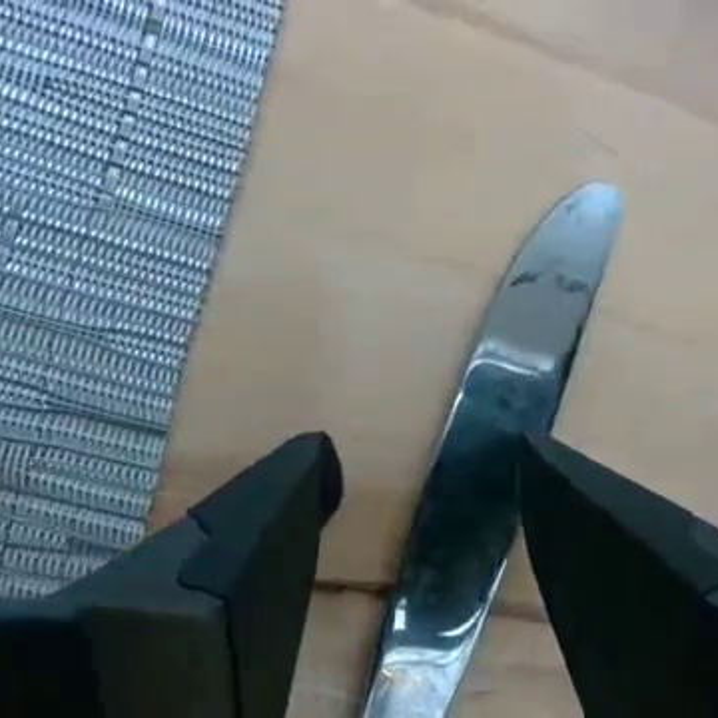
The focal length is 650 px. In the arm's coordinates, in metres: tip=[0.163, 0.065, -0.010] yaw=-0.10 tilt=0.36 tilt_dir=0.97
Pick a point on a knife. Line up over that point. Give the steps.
Knife: at (509, 431)
Spot straight below the gripper: (437, 469)
Gap right in the image ≈ 0.013 m
Gap up in the image ≈ 0.006 m
Image right, in the arm's axes = (cos(yaw), sin(yaw)) = (cos(-0.10), sin(-0.10)) = (0.995, -0.100)
Image up, in the arm's axes = (-sin(yaw), cos(yaw)) = (0.100, 0.995)
Move = gap right × image right + gap up × image up = 0.013 × (0.995, -0.100) + 0.006 × (0.100, 0.995) = (0.014, 0.005) m
Goal = tip + move = (0.163, 0.065) + (0.014, 0.005) = (0.177, 0.070) m
Distance to move = √(0.014² + 0.005²) = 0.015 m
Lined up before moving (within 0.02 m)? 0.015 < 0.02, so yes
